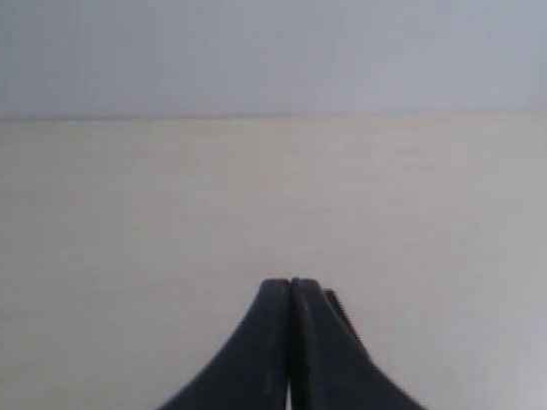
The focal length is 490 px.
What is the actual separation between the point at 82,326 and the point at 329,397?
0.40m

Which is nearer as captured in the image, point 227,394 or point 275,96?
point 227,394

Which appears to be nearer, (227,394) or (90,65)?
(227,394)

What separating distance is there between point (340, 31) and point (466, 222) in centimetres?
30.3

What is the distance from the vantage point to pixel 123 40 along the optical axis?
582mm

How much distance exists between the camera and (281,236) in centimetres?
54.4

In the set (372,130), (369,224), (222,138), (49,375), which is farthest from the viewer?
(372,130)

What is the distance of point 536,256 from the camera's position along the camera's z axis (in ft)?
1.92

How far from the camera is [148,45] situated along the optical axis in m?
0.59

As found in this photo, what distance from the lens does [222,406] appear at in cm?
6.8

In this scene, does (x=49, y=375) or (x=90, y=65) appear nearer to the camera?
(x=49, y=375)

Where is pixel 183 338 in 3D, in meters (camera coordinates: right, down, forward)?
(-0.077, 0.114, 0.430)

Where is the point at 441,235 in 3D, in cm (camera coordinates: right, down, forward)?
(20.1, 3.7, 58.6)

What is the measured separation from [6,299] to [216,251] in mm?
188

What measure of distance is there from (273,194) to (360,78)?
253 millimetres

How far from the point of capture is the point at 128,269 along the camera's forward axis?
47.6 centimetres

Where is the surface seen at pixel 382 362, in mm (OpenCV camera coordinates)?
(97, 139, 440)

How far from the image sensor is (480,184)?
0.69m

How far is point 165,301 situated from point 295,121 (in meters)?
0.38

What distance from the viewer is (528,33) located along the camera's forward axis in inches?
29.54

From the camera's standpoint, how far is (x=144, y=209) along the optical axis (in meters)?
0.54

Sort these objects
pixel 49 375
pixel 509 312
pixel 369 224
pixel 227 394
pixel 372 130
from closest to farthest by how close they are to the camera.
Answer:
pixel 227 394
pixel 49 375
pixel 509 312
pixel 369 224
pixel 372 130

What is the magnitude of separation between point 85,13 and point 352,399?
580mm
